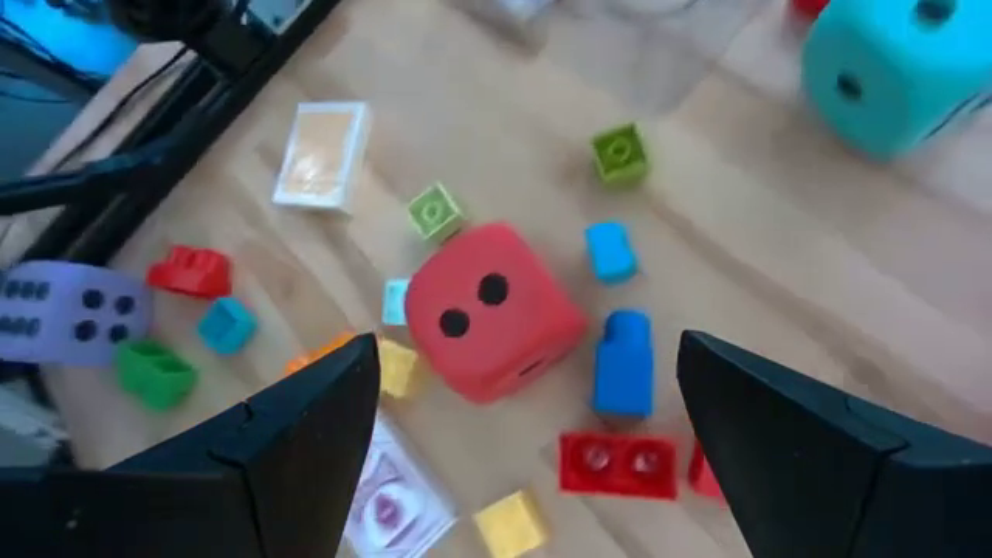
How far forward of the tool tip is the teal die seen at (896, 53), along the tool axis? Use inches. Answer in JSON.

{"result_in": 6.4}

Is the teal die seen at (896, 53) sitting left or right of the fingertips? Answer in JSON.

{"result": "right"}

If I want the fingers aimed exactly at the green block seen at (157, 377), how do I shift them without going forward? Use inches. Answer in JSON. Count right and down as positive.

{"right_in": -10.9, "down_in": 6.2}

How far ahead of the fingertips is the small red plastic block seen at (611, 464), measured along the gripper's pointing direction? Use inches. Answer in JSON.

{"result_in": 4.9}

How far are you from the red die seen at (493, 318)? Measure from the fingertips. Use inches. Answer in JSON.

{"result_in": 6.2}

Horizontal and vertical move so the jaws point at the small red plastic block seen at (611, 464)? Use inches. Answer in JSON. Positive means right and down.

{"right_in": 2.1, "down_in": 5.4}

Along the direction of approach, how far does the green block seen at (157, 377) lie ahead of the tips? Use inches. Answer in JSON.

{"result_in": 9.6}

